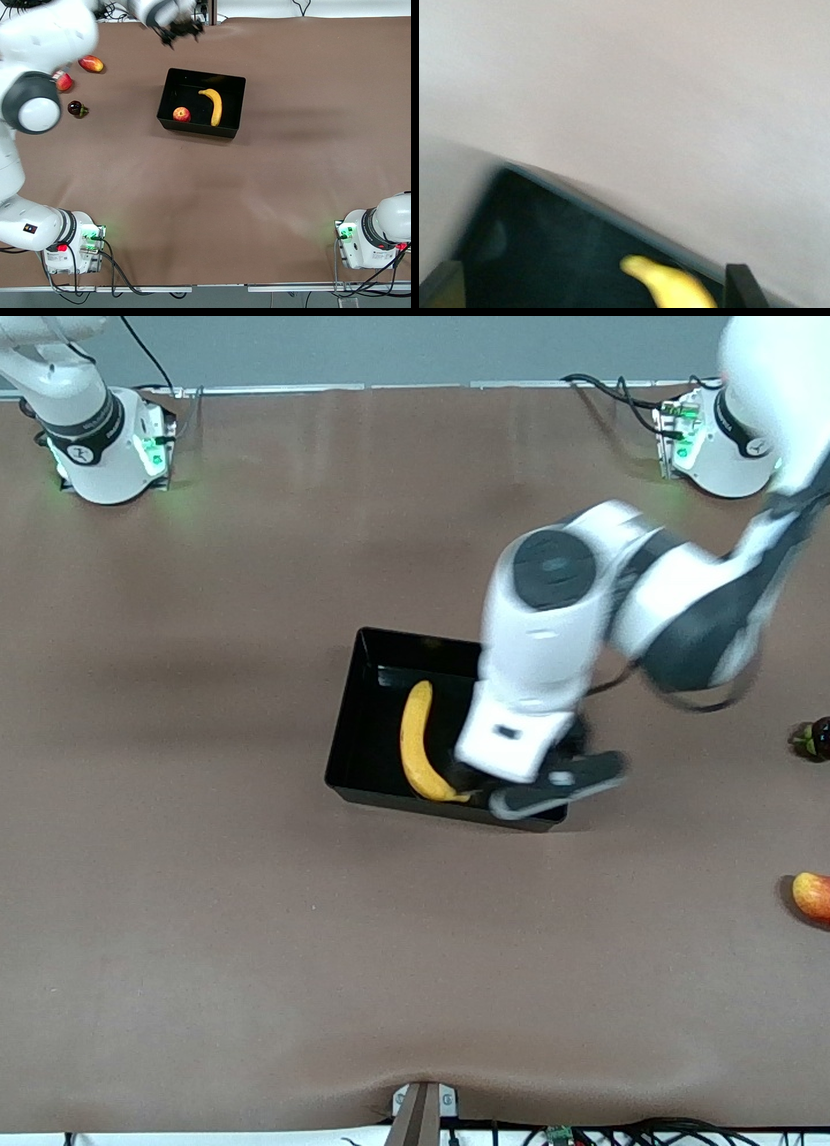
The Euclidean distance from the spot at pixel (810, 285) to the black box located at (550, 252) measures 23.9 centimetres.
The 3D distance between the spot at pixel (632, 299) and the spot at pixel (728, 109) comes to 19.2 centimetres.
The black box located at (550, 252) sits 40.2 centimetres from the camera.
